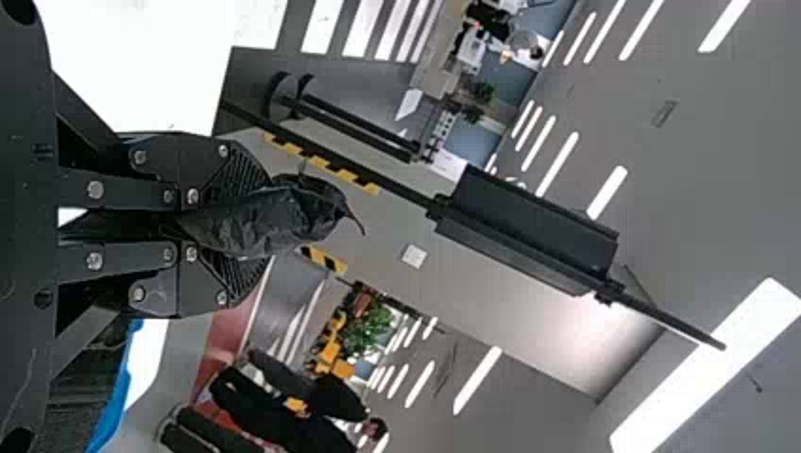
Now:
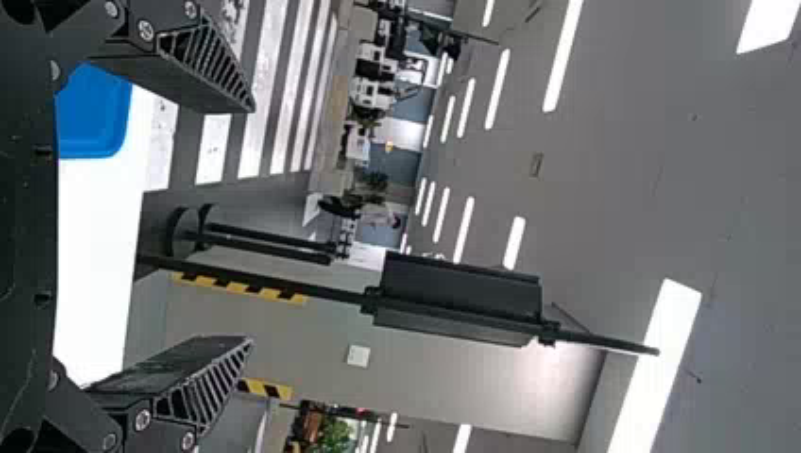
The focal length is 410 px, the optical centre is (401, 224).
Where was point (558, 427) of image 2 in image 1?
[586, 380]
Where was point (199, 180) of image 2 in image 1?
[305, 48]
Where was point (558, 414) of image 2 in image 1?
[592, 367]
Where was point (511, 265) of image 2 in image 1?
[595, 214]
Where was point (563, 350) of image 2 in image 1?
[619, 312]
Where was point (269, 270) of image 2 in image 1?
[352, 154]
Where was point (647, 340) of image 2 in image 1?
[716, 333]
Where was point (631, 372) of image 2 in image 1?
[685, 357]
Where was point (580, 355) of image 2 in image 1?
[635, 323]
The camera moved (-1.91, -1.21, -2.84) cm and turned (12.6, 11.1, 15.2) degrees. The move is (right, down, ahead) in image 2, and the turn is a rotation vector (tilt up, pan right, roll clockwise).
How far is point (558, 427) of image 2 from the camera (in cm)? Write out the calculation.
Same point in image 1: (586, 380)
Lens distortion: small
Corrected for the turn = (586, 380) rotated by (-12.6, -11.1, -15.2) degrees = (557, 428)
Disparity in x = 557 - 558 = -1 px, too small to triangulate
Estimated depth: about 261.0 cm
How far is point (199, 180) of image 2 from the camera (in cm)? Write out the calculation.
Same point in image 1: (305, 48)
Lens distortion: small
Corrected for the turn = (305, 48) rotated by (-12.6, -11.1, -15.2) degrees = (193, 179)
Disparity in x = 193 - 199 = -6 px, too small to triangulate
Estimated depth: about 246.5 cm
